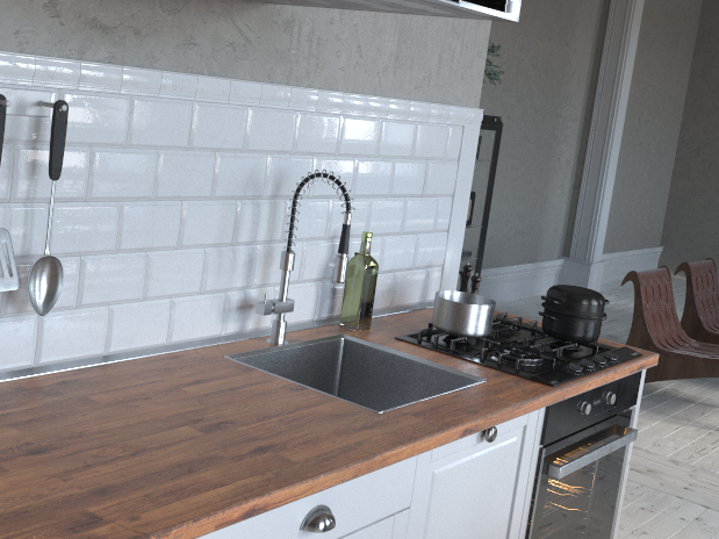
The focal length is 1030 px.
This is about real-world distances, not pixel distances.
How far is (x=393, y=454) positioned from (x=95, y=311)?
29.8 inches

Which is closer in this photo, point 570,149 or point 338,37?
point 338,37

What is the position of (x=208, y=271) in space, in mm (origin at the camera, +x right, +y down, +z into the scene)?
(-376, 4, 2556)

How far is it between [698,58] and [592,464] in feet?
28.1

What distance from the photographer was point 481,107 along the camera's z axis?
7.42m

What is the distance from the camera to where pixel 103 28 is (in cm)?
219

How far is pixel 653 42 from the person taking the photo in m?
9.70

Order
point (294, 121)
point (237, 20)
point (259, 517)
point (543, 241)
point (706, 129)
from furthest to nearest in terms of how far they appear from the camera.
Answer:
point (706, 129) → point (543, 241) → point (294, 121) → point (237, 20) → point (259, 517)

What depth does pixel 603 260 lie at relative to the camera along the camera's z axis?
9.08m

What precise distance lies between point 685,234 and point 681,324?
447cm

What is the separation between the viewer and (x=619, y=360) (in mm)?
2979

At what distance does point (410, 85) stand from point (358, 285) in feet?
2.25

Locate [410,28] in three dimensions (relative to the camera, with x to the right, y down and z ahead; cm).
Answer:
(16, -73, 310)

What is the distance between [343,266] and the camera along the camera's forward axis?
8.33ft

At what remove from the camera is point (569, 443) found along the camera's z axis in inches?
109

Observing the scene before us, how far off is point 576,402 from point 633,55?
6.54 m

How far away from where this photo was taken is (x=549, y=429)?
2655 mm

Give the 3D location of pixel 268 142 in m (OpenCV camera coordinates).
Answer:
(-0.23, -0.33, 2.64)

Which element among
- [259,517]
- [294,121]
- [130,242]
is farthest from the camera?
[294,121]

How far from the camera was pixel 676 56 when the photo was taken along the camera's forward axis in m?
10.3

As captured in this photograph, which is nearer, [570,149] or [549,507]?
[549,507]

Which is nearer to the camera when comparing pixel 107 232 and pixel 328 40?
pixel 107 232

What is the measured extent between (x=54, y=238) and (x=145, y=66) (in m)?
0.45
